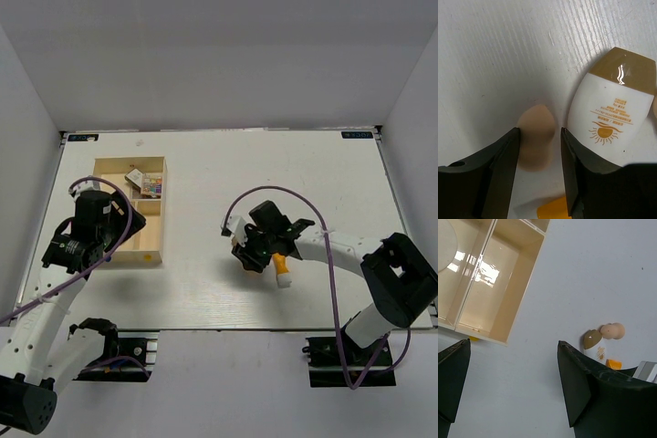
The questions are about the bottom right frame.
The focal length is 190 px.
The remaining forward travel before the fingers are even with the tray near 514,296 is 137 millimeters.
